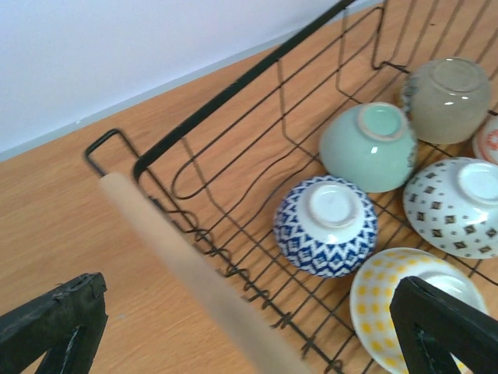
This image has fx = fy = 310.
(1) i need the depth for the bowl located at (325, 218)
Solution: 29.9 centimeters
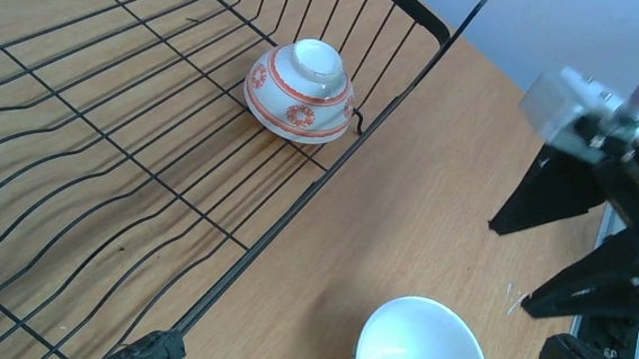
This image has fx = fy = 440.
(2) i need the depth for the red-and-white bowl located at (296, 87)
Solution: 40.2 centimeters
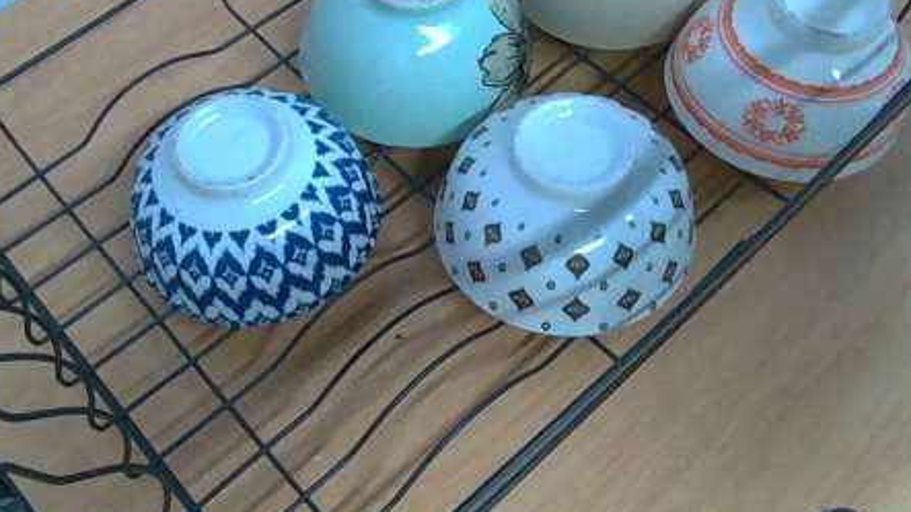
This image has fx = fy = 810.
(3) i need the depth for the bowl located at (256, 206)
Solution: 32.3 centimeters
